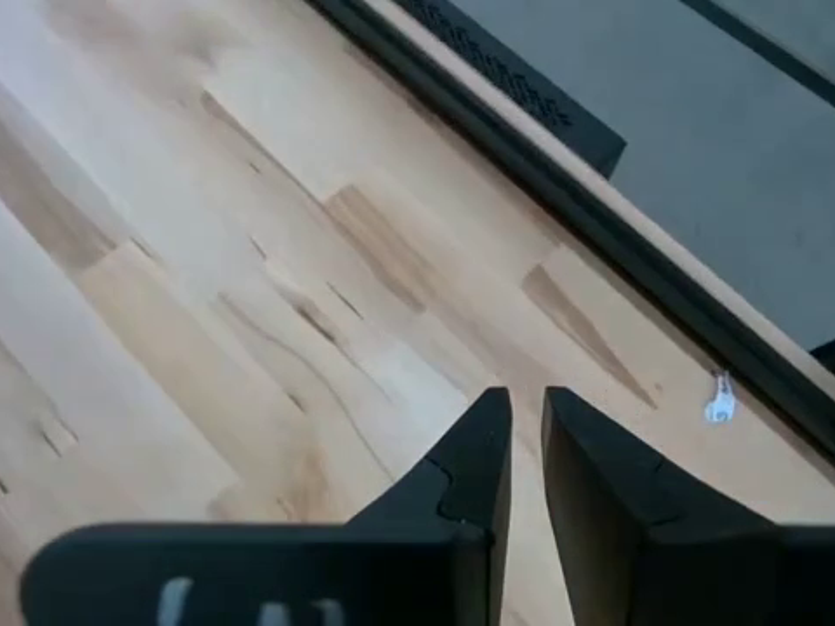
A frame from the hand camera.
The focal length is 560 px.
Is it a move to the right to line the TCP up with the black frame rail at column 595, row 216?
Yes.

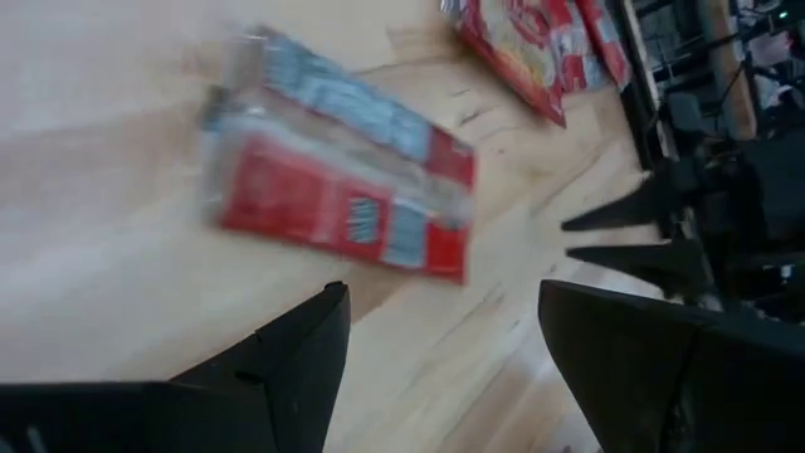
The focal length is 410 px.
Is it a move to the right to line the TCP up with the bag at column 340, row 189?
No.

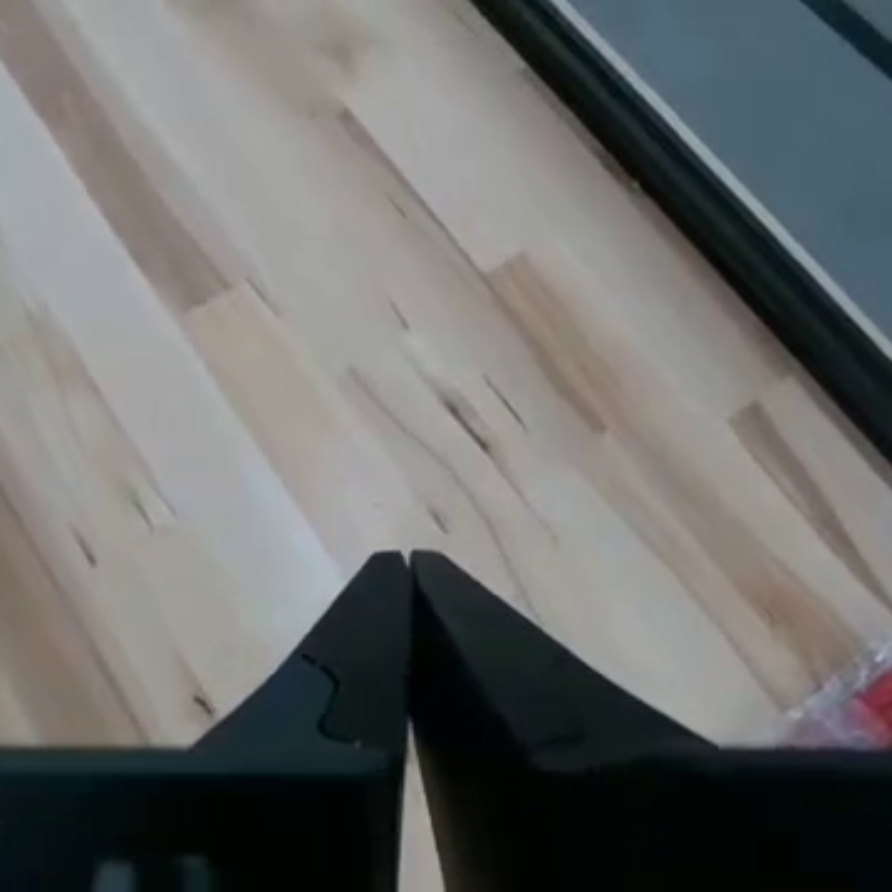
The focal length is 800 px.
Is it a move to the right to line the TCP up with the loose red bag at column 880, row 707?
Yes.

